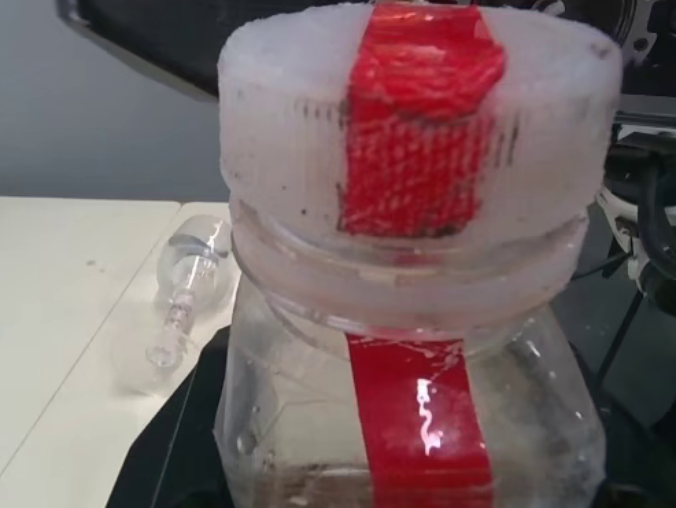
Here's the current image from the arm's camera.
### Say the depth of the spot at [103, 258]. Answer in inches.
Maybe 22.0 in.

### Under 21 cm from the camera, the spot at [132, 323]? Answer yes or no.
no

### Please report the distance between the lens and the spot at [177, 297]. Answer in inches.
Its depth is about 18.4 in.

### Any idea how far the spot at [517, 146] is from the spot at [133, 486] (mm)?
My estimate is 57 mm.

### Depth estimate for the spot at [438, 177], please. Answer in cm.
It's about 6.1 cm away.

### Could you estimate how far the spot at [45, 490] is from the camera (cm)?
It's about 32.5 cm away.

